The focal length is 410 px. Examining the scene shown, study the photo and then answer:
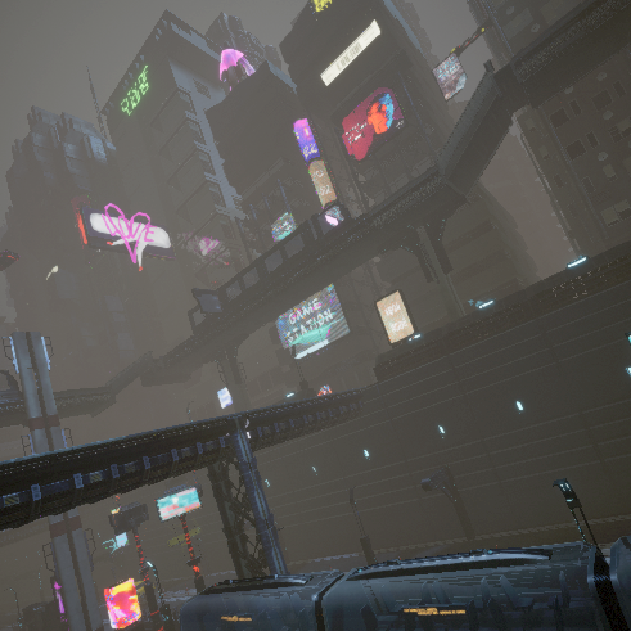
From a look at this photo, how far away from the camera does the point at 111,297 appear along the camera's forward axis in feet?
268

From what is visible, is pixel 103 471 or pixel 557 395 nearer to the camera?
pixel 103 471

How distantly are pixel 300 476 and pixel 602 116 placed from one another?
38.1 metres

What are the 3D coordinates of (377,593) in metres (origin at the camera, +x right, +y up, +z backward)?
(3.62, -16.27, -22.47)

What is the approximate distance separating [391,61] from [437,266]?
24347 mm

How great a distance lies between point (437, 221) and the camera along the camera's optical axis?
3235 centimetres

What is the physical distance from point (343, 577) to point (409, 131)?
41.3 metres

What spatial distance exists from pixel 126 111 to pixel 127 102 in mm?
1602

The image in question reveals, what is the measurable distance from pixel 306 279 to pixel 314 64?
2857 centimetres

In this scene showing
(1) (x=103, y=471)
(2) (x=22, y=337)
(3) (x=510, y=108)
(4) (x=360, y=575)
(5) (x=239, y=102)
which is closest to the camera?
(4) (x=360, y=575)

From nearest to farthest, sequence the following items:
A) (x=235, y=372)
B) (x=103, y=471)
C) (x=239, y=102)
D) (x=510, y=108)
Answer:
1. (x=103, y=471)
2. (x=510, y=108)
3. (x=235, y=372)
4. (x=239, y=102)

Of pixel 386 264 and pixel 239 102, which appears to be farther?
pixel 239 102

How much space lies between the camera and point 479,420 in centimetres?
2626

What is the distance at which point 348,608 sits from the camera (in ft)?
42.1

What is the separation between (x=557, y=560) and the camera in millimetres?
18762

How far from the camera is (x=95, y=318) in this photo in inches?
3234

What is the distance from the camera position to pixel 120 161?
8448 cm

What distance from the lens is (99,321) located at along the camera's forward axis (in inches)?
3242

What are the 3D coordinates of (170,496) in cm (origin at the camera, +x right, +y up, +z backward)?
(-919, -1160, -2564)

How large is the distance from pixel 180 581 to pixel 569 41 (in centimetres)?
5735

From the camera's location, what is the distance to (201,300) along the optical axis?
134 ft

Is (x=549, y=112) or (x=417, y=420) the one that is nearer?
(x=417, y=420)

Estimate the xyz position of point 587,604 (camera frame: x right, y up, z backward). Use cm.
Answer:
(1064, -1129, -1455)
